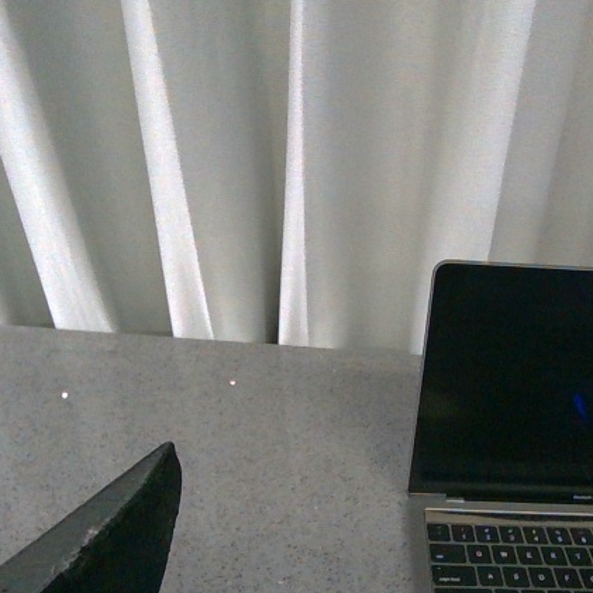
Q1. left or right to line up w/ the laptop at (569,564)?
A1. right

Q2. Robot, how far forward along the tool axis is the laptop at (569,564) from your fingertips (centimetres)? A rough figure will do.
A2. 20

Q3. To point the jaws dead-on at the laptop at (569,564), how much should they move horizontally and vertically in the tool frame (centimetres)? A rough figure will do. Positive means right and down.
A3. (15, 28)

